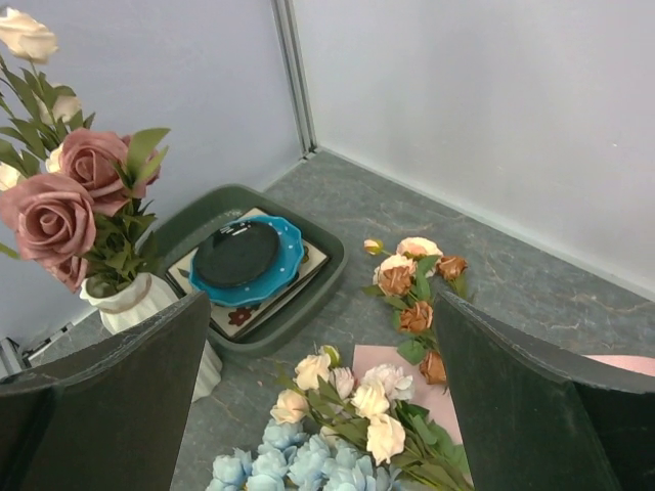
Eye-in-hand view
distance from camera to the pink paper sheet at (431, 396), in centimetres? A rough figure will do. Answer: 52 cm.
Would you need to slide right to line up with the pink paper sheet at (431, 396)? True or false? Answer: True.
The cream rose at (385, 439) right of the gripper? True or false? Answer: True.
Depth to the cream rose at (385, 439), please. Use centimetres. A rough figure will do. Answer: 41 cm.
